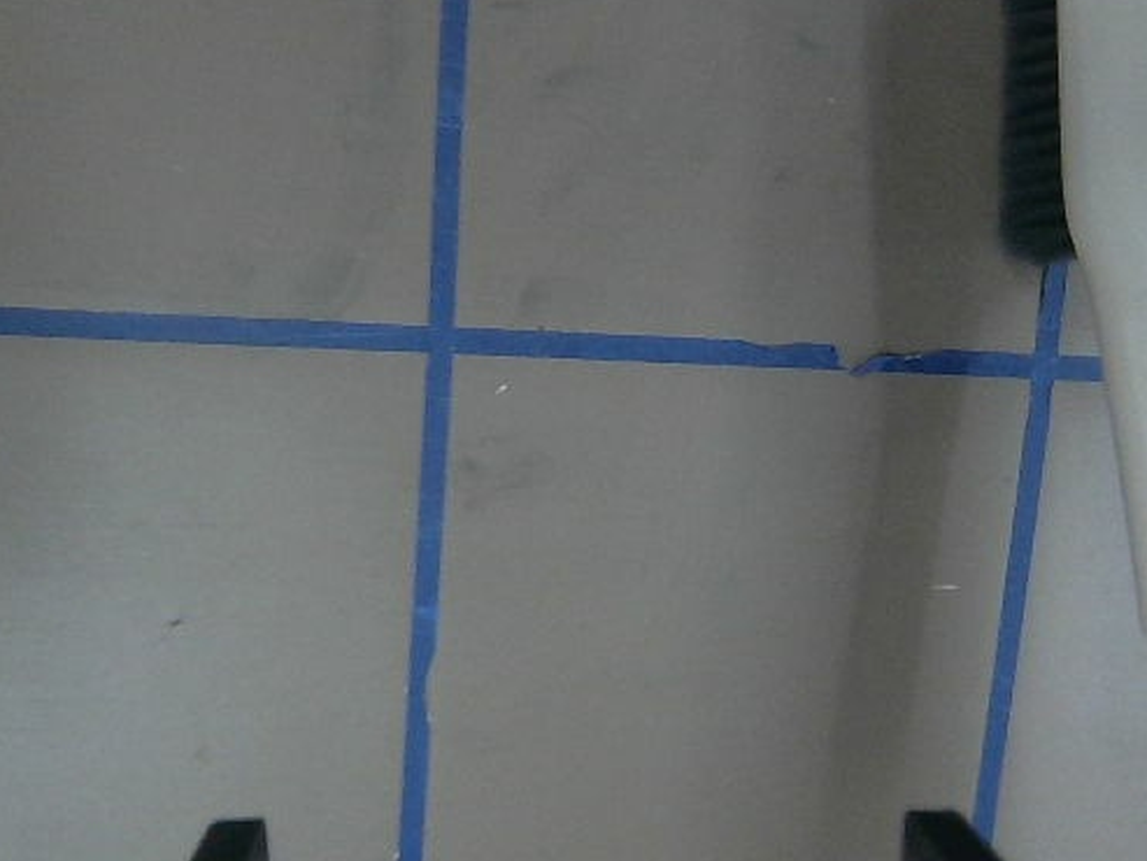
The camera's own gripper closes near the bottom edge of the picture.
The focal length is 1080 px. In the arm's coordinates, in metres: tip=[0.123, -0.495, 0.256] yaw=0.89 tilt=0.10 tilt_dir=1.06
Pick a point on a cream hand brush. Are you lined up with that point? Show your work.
Cream hand brush: at (1113, 243)
Where the gripper would land: (469, 555)
Gap right in the picture: about 0.218 m
Gap up in the picture: about 0.111 m
Picture right, in the arm's axes = (cos(yaw), sin(yaw)) = (cos(0.89), sin(0.89)) = (0.629, 0.777)
Picture up, in the arm's axes = (-sin(yaw), cos(yaw)) = (-0.777, 0.629)
Move = gap right * picture right + gap up * picture up = 0.218 * (0.629, 0.777) + 0.111 * (-0.777, 0.629) = (0.051, 0.239) m
Target = tip + move = (0.123, -0.495) + (0.051, 0.239) = (0.174, -0.256) m
Length of the move = sqrt(0.051^2 + 0.239^2) = 0.244 m
Lined up (within 0.02 m)? 0.244 >= 0.02, so no
